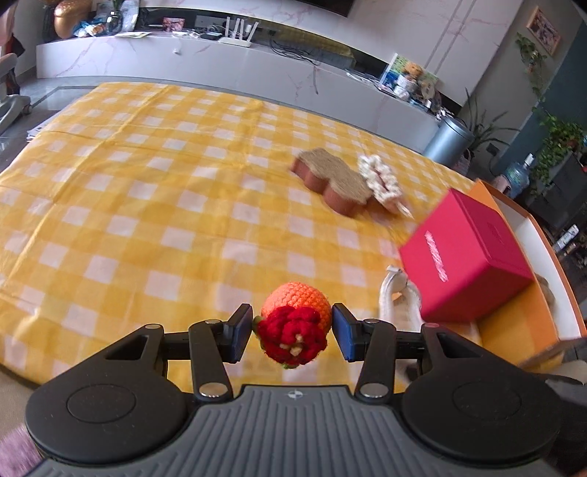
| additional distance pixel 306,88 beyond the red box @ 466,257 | 48.7 inches |
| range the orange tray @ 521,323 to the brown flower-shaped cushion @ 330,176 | 12.6 inches |
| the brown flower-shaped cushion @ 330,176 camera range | 14.0 inches |
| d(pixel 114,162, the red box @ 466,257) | 16.7 inches |
